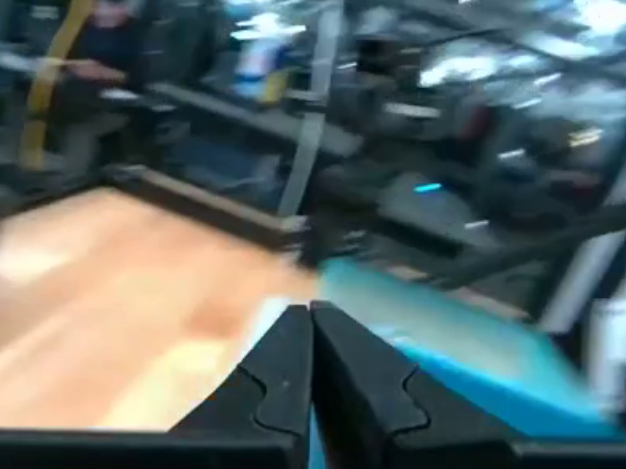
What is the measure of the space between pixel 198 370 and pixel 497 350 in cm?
40.6

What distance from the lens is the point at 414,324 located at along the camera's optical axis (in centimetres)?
69.4

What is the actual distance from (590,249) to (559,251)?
0.04m

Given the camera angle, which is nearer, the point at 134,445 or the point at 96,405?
the point at 134,445

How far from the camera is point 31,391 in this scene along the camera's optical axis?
1.131ft

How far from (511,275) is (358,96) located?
433 mm

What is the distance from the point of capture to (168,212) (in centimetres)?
82.4

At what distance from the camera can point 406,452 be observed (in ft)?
0.18

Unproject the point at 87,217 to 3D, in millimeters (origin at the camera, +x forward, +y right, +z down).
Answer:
(673, -309, -23)

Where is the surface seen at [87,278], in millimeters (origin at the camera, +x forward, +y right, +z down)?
(522, -240, 47)

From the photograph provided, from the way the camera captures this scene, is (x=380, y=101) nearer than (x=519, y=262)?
Yes

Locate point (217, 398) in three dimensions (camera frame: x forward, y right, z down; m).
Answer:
(0.064, -0.012, 0.021)

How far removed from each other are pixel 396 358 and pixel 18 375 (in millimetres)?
366

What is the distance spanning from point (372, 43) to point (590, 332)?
20.38 inches

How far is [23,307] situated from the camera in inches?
16.98

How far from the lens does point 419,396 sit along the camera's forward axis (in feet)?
0.22

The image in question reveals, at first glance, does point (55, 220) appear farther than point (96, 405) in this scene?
Yes

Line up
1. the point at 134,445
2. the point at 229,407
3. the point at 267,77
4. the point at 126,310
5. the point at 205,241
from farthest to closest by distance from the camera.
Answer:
1. the point at 267,77
2. the point at 205,241
3. the point at 126,310
4. the point at 229,407
5. the point at 134,445

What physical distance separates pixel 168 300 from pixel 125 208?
0.27 meters

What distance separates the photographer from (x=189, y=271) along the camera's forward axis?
25.45 inches

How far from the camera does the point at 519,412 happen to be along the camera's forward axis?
0.48 metres

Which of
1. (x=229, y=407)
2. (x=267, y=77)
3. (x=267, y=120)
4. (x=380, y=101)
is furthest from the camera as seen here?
(x=267, y=77)

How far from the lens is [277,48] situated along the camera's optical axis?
144.0 cm
